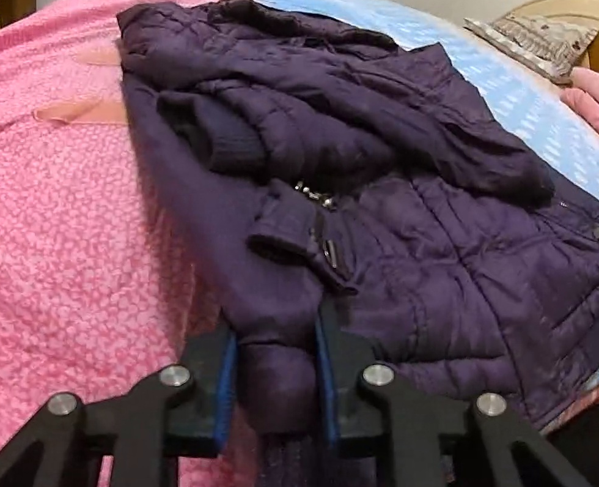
In terms of distance to the camera, which is greater: the surface at (87,418) or the surface at (422,342)? Reply in plain English. -> The surface at (422,342).
how far between the surface at (13,229) and the surface at (125,332)
A rough figure will do. Reply in plain English. -> That's roughly 4 inches.
Depth to the surface at (200,256), please. A rough figure will do. Reply in plain English. -> Approximately 5 inches.
From the camera's point of view, is the surface at (408,209) or the surface at (125,332) farther away? Reply in plain English. -> The surface at (408,209).
